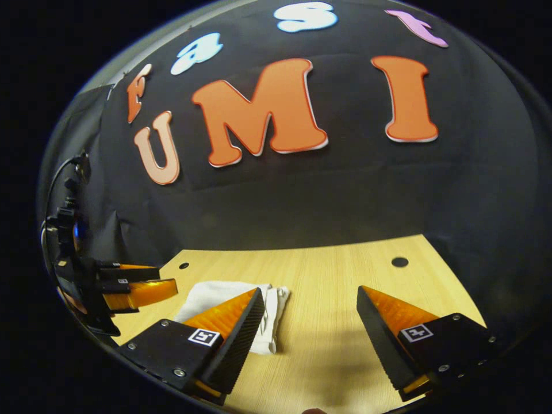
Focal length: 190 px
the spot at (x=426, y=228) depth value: 18.9 in
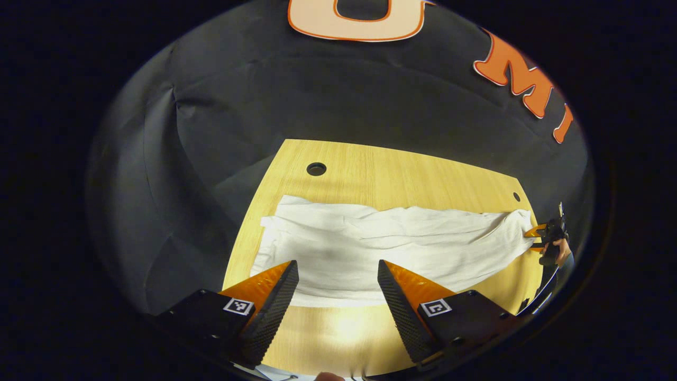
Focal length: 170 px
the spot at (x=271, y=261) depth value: 11.9 in
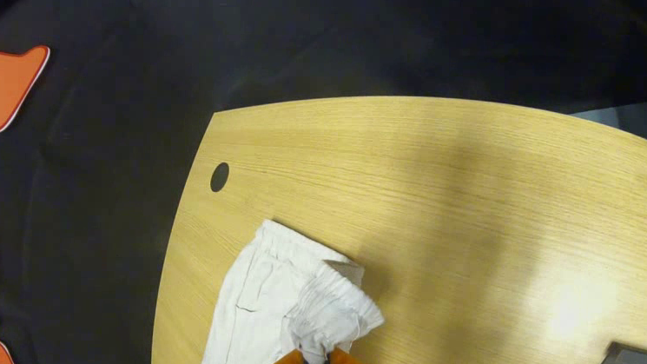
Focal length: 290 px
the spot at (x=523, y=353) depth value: 4.8 in
